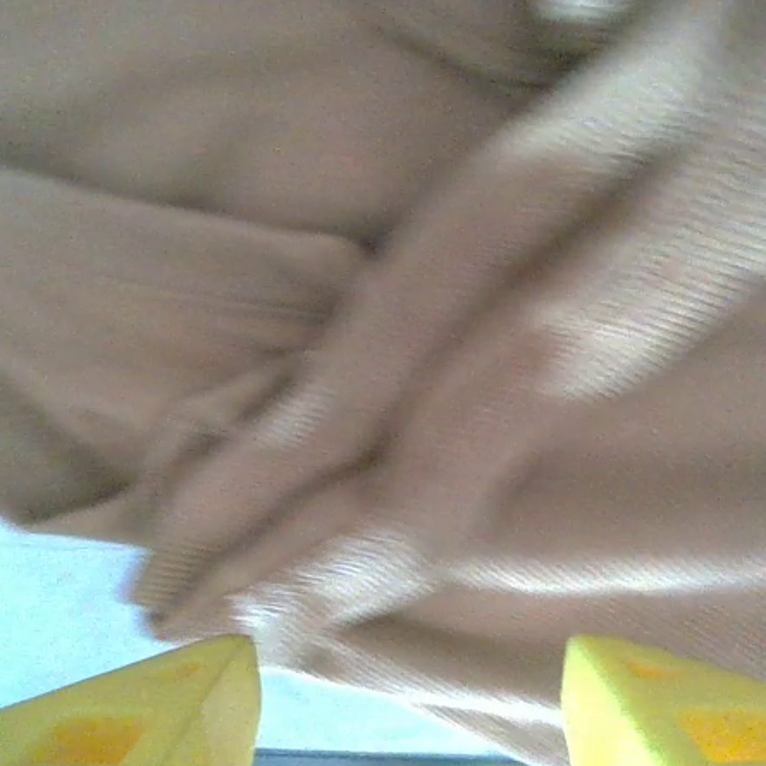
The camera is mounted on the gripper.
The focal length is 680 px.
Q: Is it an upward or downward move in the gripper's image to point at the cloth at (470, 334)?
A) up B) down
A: A) up
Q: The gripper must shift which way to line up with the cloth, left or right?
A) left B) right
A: B) right
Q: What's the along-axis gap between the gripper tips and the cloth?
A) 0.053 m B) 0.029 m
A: A) 0.053 m
